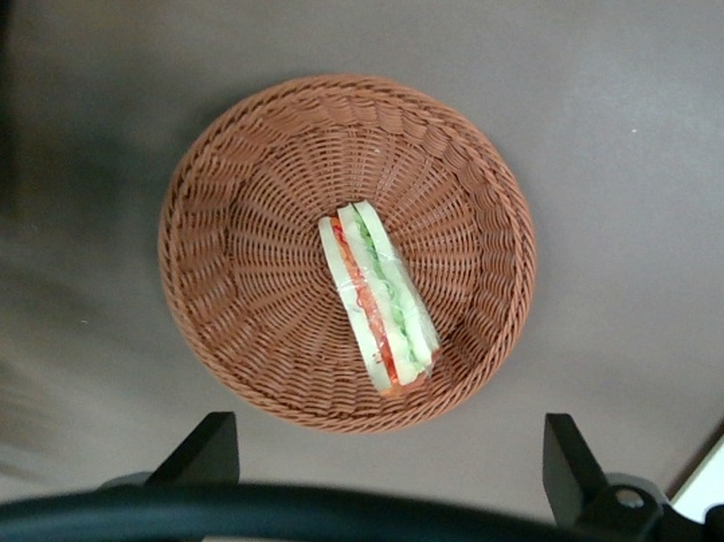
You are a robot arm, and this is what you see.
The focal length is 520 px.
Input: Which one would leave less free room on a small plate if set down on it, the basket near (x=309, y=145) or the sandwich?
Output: the basket
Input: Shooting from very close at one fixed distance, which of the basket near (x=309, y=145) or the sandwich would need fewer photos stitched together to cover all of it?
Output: the sandwich
